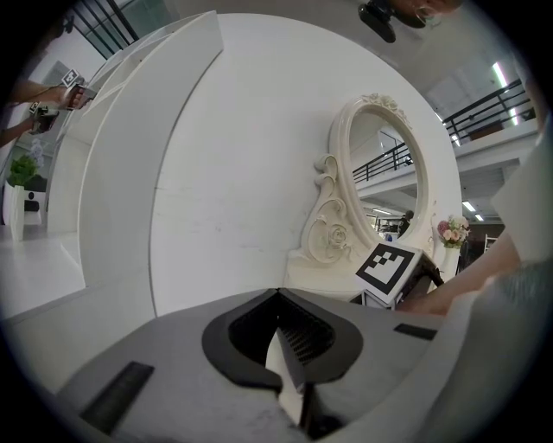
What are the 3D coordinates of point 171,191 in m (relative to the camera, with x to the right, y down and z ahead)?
(-0.350, -0.097, 0.355)

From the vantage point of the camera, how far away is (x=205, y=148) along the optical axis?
36.3 centimetres

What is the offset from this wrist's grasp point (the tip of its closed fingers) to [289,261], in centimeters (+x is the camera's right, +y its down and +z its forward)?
(2.6, 5.9, 24.2)

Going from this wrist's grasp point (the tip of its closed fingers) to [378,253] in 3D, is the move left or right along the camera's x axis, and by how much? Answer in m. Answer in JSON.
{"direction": "right", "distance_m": 0.111}

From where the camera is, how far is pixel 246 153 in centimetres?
37.4

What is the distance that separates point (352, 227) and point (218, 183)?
0.428 m

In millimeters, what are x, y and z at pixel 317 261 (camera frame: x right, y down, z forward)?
(110, 113, 345)

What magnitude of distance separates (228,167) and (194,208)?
0.535 ft

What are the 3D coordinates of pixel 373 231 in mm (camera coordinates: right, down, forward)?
(297, 32, 350)

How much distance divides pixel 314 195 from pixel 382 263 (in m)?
0.302

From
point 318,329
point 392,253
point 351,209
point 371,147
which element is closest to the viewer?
point 318,329

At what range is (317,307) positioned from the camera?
7.0cm

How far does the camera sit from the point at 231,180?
371 mm

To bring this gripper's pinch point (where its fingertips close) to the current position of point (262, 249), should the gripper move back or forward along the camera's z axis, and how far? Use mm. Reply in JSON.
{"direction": "forward", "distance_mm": 268}

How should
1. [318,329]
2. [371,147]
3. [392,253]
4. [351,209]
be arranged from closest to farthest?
[318,329] → [392,253] → [351,209] → [371,147]

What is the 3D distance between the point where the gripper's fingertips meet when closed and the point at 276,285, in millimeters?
308

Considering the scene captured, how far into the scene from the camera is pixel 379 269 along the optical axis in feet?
0.373

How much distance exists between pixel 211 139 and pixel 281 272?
1.600ft

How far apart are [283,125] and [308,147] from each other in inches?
4.51

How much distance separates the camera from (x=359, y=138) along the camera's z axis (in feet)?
1.335

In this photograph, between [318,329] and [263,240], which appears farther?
[263,240]

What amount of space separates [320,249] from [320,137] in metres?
0.372

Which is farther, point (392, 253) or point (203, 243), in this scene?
point (203, 243)

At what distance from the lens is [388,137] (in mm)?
422

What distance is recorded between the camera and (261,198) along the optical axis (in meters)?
0.378

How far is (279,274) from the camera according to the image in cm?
38.2
